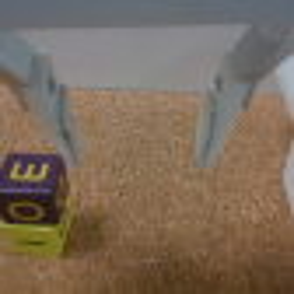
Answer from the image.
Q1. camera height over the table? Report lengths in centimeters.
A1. 24.3

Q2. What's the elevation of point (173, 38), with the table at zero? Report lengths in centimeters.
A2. 5.9

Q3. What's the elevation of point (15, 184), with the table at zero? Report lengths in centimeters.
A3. 6.8

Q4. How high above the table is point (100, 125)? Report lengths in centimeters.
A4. 0.0

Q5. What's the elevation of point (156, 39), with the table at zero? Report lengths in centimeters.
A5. 5.6

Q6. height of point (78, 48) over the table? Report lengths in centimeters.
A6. 4.3

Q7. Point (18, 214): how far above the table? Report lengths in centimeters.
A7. 4.7

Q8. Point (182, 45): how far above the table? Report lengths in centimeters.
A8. 5.2

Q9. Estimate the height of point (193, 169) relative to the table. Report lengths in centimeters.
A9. 0.0

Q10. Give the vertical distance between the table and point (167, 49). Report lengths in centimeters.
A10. 4.6

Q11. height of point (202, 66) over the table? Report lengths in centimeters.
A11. 3.1

